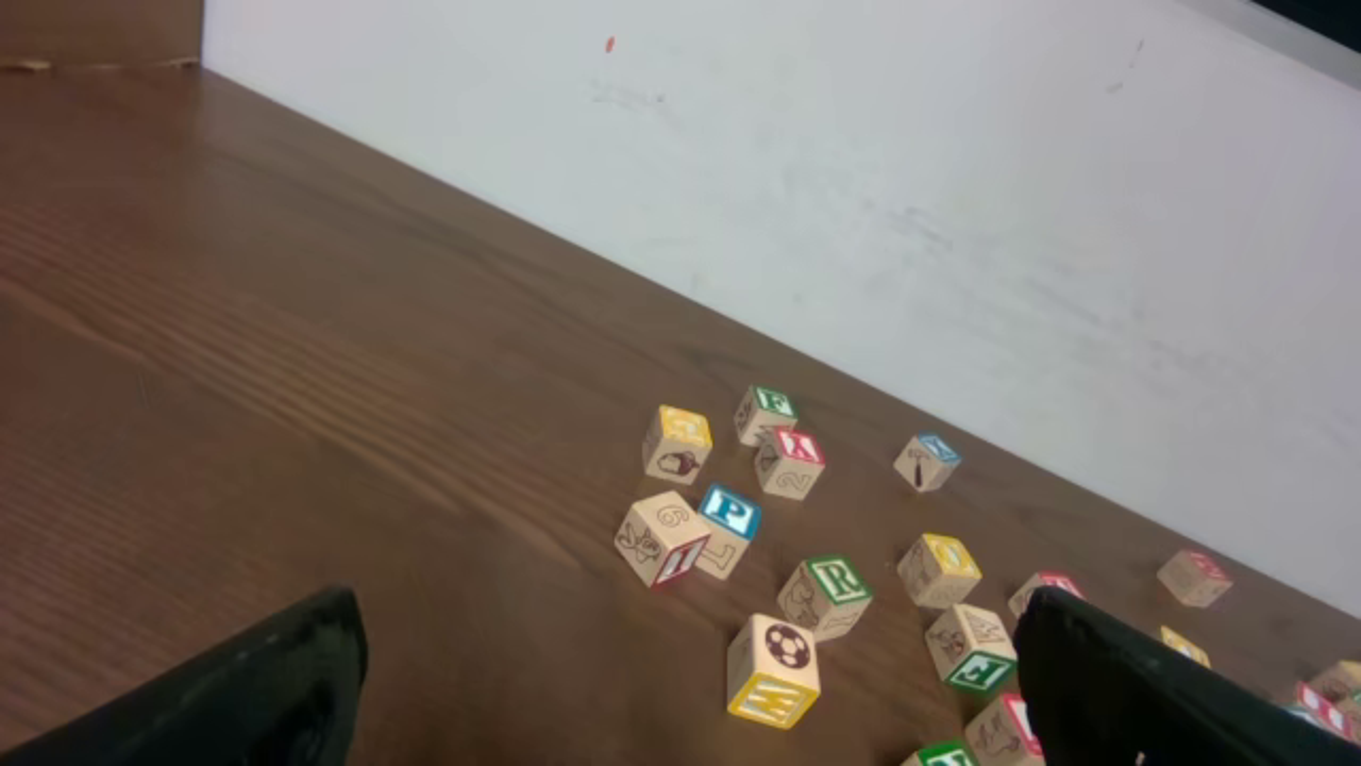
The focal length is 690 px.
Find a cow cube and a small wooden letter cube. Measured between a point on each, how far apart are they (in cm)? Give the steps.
Cow cube: at (938, 571), depth ≈ 38.8 cm
Small wooden letter cube: at (664, 533), depth ≈ 32.0 cm
Difference across the image ≈ 15.7 cm
Depth difference = 38.8 - 32.0 = 6.8 cm
Distance = sqrt(difference across the image^2 + depth difference^2) = sqrt(15.7^2 + 6.8^2) = 17.1 cm
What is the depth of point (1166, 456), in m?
0.612
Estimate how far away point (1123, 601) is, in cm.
49.8
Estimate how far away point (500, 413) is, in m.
0.390
